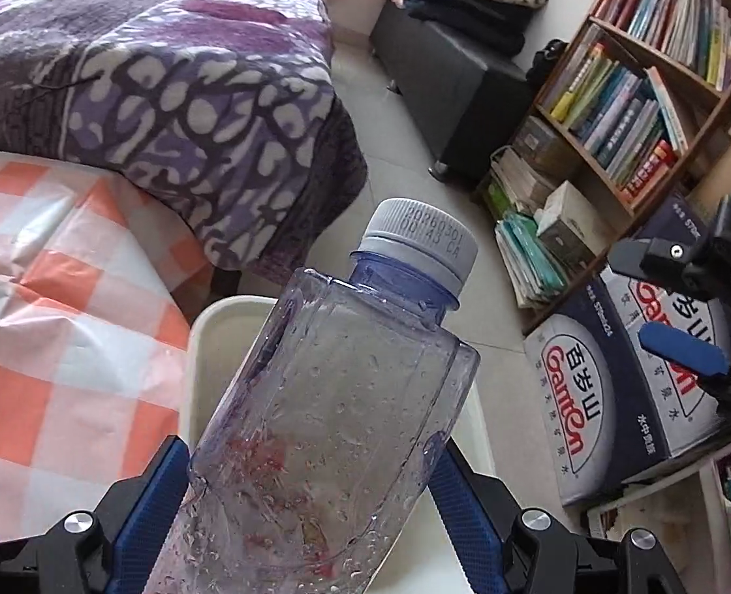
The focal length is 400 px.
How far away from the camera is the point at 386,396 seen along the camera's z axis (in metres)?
0.09

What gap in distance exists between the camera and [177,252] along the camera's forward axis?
16.59 inches

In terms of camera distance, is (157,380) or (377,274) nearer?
(377,274)

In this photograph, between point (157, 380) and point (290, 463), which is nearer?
point (290, 463)

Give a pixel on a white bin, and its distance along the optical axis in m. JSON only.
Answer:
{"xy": [224, 324], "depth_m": 0.271}

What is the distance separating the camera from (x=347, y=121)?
43.7 cm

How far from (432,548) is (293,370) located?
0.949ft

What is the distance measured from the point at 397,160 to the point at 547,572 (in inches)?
46.44

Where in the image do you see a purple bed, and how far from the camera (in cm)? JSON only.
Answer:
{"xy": [88, 70], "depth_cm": 29.7}

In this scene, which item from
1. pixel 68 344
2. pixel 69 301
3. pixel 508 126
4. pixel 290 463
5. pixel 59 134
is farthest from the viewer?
pixel 508 126

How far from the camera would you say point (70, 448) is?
16.6 centimetres

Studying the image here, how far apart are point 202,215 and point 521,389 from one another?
64.8 cm

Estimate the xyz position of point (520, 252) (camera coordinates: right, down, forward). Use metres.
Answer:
(0.341, -0.103, 0.836)

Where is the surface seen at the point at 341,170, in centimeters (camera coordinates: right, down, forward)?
(-2.5, -15.0, 46.0)

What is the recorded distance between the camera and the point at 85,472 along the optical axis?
162mm

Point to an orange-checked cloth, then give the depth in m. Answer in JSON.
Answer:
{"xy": [22, 298], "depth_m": 0.199}

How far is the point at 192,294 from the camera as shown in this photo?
1.663ft

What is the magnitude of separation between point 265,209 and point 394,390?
345 mm

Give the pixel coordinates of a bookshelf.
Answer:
(641, 91)

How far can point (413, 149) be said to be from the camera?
124.4 cm

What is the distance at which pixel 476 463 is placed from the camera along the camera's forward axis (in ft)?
0.93
